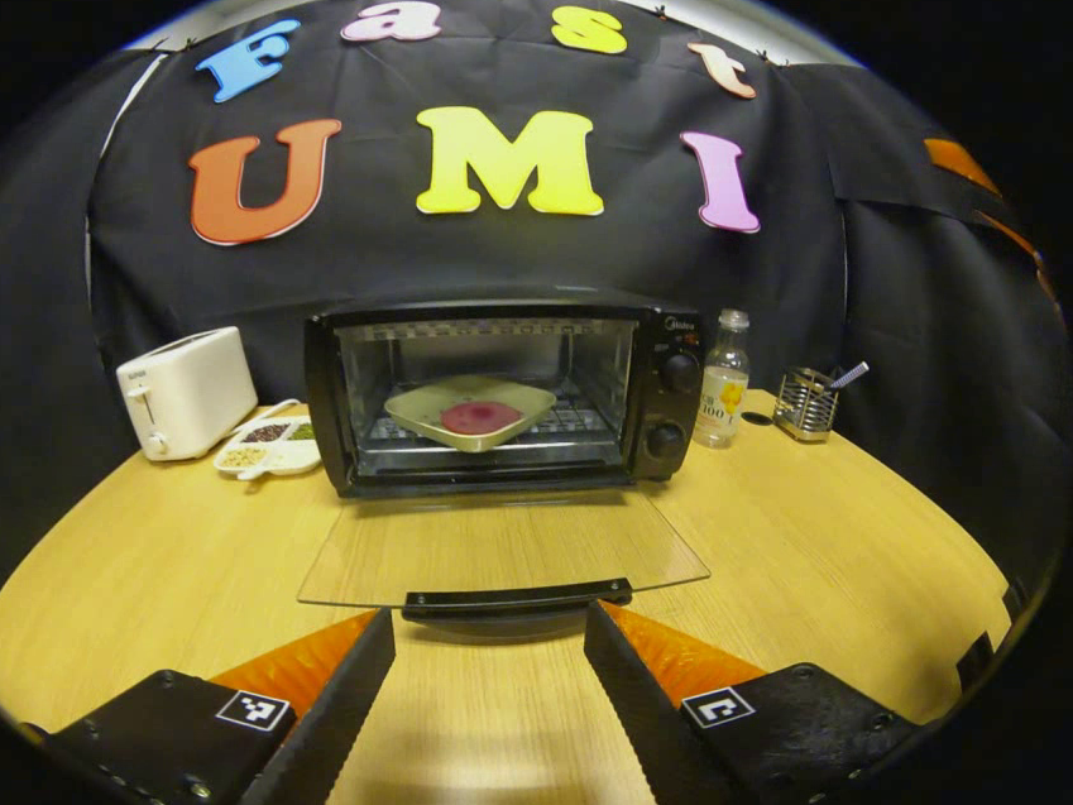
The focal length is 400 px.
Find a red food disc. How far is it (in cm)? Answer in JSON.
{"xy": [480, 418], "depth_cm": 36.8}
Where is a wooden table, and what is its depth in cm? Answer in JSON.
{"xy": [825, 550], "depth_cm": 24.7}
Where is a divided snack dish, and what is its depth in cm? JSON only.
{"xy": [268, 444], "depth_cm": 43.4}
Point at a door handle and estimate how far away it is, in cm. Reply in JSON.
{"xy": [516, 600], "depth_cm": 21.0}
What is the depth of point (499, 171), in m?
0.531
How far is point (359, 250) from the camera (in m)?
0.563
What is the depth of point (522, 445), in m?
0.359
